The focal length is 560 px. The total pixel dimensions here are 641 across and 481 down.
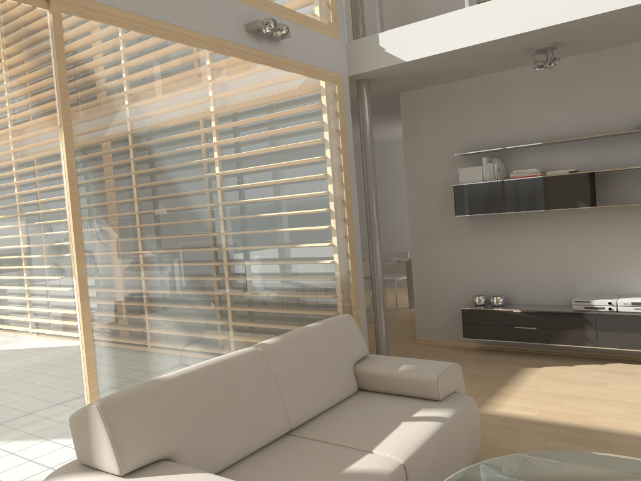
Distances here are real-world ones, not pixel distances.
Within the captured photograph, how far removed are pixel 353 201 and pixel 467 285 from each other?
1.60m

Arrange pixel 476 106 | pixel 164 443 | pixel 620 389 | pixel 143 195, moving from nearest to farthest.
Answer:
pixel 164 443
pixel 143 195
pixel 620 389
pixel 476 106

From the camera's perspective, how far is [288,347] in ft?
9.51

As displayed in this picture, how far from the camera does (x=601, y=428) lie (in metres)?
3.48

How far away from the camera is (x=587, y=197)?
15.4ft

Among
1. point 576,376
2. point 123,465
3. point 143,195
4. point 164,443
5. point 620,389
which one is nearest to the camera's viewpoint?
point 123,465

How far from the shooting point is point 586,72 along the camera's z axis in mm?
4892

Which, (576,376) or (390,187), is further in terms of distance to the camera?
(390,187)

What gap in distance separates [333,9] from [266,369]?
345cm

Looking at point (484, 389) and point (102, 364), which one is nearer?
point (102, 364)

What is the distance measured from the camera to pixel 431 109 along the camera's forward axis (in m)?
5.75

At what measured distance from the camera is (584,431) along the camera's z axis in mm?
3452

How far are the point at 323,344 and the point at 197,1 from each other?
2313 mm

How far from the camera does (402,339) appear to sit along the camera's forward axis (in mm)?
6280

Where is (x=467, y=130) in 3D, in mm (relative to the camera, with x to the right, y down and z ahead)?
(1473, -1098, 5548)

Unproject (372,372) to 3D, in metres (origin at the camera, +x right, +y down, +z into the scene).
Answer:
(0.30, 0.76, 3.18)

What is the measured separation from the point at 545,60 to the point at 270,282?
3.22 m

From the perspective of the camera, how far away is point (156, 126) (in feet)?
10.7

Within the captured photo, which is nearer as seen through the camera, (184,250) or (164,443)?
(164,443)

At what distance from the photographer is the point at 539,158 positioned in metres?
5.18

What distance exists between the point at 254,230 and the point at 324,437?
1717mm

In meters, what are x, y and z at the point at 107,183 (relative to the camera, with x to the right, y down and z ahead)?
(-1.15, -0.31, 3.00)

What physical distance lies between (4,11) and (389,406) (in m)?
2.72
